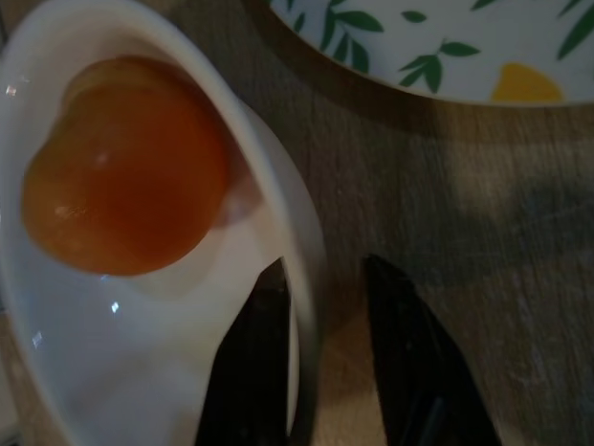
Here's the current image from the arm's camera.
Input: Depth estimate for point (287, 55), please.
Output: 11.7 cm
Input: Which one is farther, camera-wise: point (401, 255) or point (239, 259)?
Output: Point (239, 259)
Input: Measure the orange at (127, 166) to point (287, 55), straight line.
Output: 5.9 cm
Input: Okay, point (178, 376) versus point (429, 174): which one's closer to the camera?
Output: Point (429, 174)
Input: Report the point-to-point distance between point (40, 205) and point (401, 255).
Output: 9.7 cm
